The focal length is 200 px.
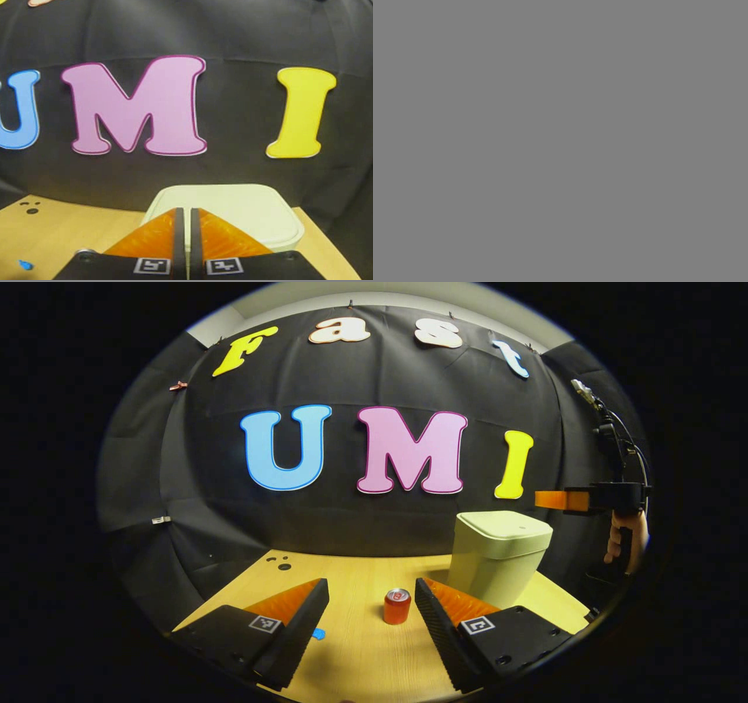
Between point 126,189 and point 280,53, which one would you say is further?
point 126,189

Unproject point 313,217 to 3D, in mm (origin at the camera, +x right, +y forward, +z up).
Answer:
(503, 600, -344)

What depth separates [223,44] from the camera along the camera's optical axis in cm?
39.7

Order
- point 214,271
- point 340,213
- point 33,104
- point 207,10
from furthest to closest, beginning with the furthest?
1. point 340,213
2. point 33,104
3. point 207,10
4. point 214,271

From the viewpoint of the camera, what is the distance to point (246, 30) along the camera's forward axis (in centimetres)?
37.8

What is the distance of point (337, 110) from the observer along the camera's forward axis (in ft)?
1.44

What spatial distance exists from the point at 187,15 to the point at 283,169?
20.82 inches

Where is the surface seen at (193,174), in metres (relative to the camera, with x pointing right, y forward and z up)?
(0.020, 0.539, -0.104)

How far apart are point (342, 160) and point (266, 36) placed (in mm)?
499

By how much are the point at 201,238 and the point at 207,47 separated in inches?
16.79

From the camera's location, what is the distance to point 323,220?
596 millimetres

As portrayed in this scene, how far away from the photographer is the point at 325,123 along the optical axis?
45.8cm

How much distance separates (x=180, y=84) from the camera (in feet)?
1.44

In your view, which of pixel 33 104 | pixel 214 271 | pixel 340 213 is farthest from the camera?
pixel 340 213

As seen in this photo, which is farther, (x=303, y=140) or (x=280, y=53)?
(x=303, y=140)

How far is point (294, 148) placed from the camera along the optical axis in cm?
49.7

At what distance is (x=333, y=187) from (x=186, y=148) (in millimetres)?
554

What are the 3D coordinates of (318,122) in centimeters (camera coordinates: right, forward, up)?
(36.5, 45.9, 5.7)

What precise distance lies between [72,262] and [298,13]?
62.3 centimetres

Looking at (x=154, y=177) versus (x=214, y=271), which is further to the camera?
(x=154, y=177)

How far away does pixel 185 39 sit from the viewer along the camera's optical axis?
1.291 ft

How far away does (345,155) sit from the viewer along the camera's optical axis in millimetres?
492

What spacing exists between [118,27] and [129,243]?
480mm
